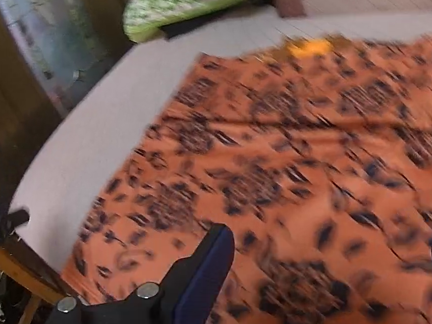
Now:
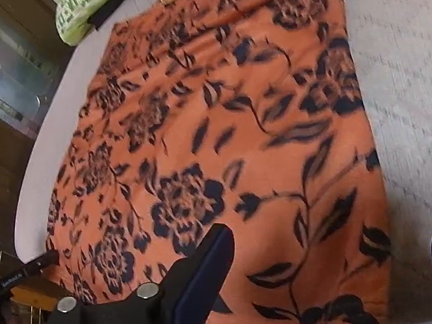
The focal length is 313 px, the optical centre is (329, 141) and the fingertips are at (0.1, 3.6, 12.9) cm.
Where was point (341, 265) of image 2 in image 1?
out of view
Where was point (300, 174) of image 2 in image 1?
[426, 299]
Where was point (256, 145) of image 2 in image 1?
[387, 264]
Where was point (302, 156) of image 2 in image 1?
[429, 286]
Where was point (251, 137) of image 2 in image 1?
[382, 256]
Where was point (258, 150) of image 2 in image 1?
[390, 270]
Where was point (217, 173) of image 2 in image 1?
[345, 277]
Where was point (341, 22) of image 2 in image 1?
out of view
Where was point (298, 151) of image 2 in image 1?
[426, 280]
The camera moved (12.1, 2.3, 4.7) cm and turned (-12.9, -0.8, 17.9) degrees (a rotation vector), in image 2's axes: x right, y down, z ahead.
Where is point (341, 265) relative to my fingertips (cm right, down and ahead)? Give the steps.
Same point in image 1: out of view, so can't triangulate
Depth: about 15.9 cm
Right of the camera: about 0.6 cm
Down from the camera: about 6.7 cm
Offset = (right, down, depth) - fingertips = (0.6, 6.7, 15.9) - (0.1, 3.6, 12.9) = (0.5, 3.1, 3.0) cm
Is that point where the fingertips would close? no
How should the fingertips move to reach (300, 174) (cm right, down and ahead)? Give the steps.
Same point in image 1: (426, 299)
Lens distortion: too large to triangulate
Depth: about 18.3 cm
Right of the camera = (x - centre x) * depth / focal length = (300 - 329) * 18.3 / 313 = -1.7 cm
Down from the camera = (y - centre y) * depth / focal length = (174 - 141) * 18.3 / 313 = 1.9 cm
Offset = (right, down, depth) - fingertips = (-1.7, 1.9, 18.3) - (0.1, 3.6, 12.9) = (-1.8, -1.7, 5.4) cm
Is that point where the fingertips would close? no
